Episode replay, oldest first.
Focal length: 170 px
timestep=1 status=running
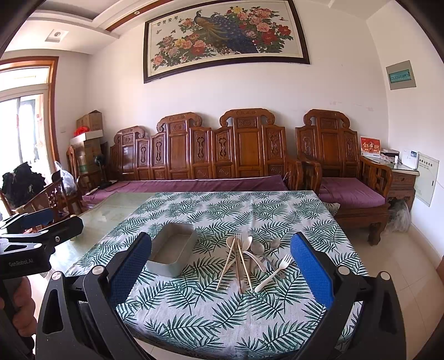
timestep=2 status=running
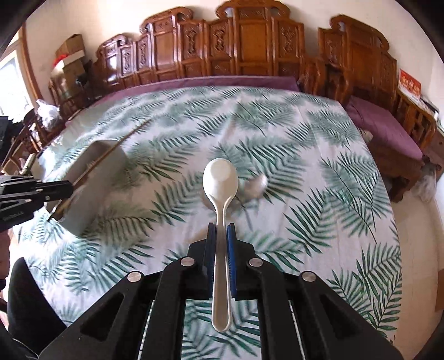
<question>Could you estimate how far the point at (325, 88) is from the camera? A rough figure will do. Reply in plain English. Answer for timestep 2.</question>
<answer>I'd say 0.51 metres.</answer>
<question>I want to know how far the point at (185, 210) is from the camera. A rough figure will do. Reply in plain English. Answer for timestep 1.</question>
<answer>Looks like 0.80 metres.</answer>
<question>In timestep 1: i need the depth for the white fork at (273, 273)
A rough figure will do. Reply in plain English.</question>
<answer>0.40 metres from the camera.</answer>
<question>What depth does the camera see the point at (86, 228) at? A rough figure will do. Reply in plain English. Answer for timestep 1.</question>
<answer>Maybe 0.66 metres.</answer>
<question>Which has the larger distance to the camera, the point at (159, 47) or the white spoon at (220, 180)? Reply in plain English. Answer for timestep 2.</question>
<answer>The point at (159, 47), it's more distant.</answer>
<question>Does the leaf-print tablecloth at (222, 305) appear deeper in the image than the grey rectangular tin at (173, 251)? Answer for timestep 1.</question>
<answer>Nope</answer>
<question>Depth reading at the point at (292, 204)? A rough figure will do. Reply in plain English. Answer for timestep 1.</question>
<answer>The point at (292, 204) sits about 0.76 metres away.</answer>
